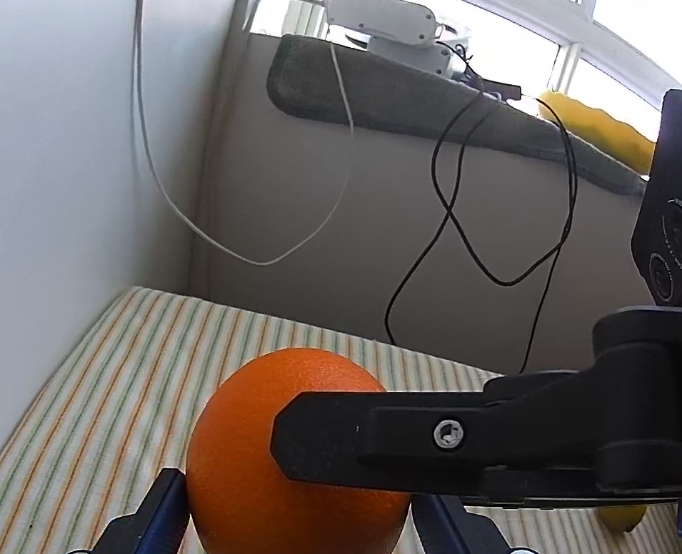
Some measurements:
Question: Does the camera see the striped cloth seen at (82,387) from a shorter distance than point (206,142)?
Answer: Yes.

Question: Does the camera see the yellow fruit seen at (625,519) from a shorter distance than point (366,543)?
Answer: No.

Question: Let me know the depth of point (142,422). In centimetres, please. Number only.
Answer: 18.0

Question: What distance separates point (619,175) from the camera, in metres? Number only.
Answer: 0.429

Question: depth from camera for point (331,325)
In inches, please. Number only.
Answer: 20.0

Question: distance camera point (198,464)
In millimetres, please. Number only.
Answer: 95

